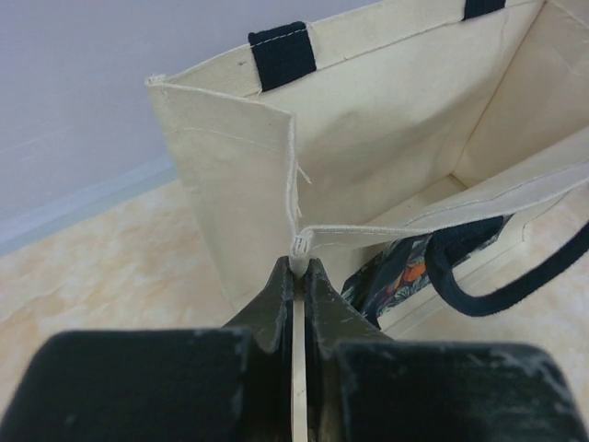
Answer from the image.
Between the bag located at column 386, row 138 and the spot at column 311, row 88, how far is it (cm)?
about 10.6 centimetres
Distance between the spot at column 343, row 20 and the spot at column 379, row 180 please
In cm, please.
about 17.2 centimetres
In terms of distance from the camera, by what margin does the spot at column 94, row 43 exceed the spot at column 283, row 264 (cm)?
about 18.7 centimetres
